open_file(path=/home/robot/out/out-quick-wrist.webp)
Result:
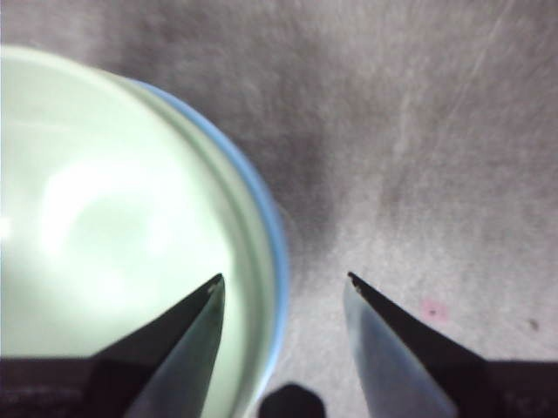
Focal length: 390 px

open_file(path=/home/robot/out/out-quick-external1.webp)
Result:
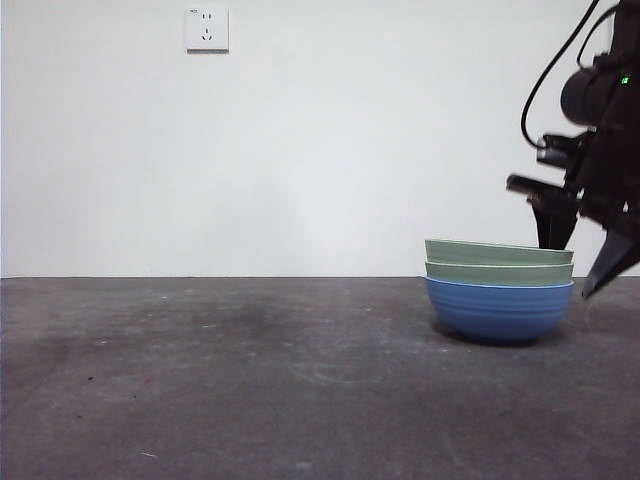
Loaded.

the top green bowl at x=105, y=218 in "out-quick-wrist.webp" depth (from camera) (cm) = 17.1
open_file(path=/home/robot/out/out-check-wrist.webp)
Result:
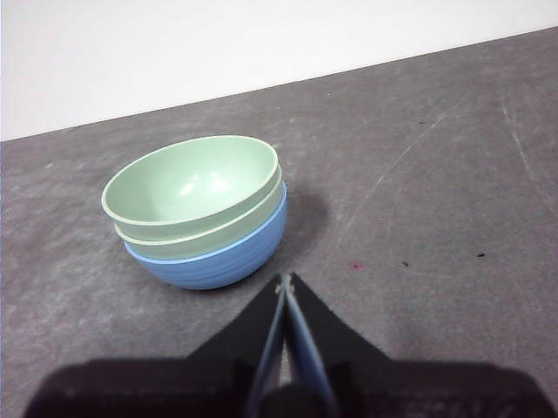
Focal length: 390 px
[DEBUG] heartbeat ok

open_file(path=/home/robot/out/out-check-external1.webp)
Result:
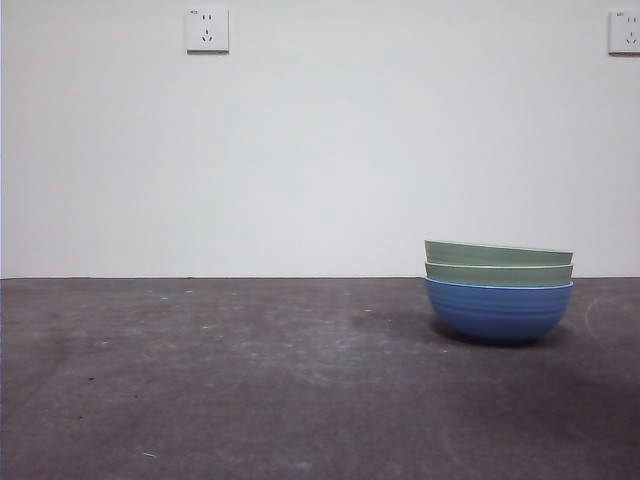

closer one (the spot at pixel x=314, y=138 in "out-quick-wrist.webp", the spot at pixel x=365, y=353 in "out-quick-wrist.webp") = spot at pixel x=365, y=353 in "out-quick-wrist.webp"
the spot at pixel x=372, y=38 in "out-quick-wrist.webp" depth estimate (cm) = 16.0
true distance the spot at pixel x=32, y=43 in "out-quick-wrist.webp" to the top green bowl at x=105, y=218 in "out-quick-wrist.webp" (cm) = 10.7
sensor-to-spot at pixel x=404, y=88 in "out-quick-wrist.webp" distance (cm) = 15.9
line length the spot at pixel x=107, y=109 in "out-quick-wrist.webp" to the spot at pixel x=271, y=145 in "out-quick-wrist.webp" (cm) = 6.9
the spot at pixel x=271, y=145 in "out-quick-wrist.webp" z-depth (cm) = 17.6
